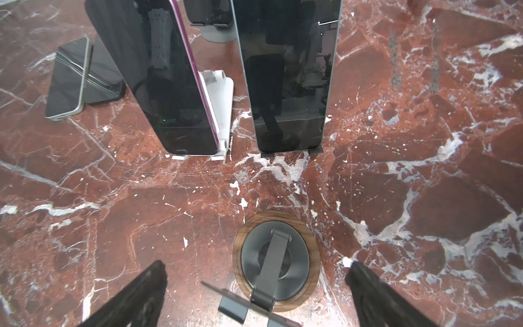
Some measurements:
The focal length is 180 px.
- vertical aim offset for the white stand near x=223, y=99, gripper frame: Up by 0.048 m.
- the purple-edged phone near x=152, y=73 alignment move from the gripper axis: Left by 0.087 m; up by 0.081 m.
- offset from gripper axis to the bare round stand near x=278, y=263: Right by 0.023 m; down by 0.061 m.
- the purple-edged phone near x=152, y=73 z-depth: 0.162 m.
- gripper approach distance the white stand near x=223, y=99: 0.209 m.
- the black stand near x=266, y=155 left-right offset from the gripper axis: Right by 0.016 m.
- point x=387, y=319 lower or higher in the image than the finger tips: Lower.
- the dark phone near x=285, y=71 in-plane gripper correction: Right by 0.027 m; up by 0.084 m.
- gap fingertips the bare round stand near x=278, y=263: 0.081 m.
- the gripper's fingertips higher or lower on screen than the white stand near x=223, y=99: Lower.
